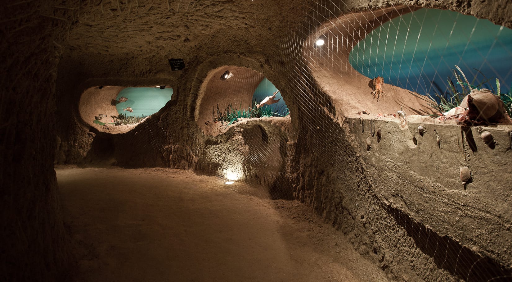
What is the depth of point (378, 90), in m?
3.021
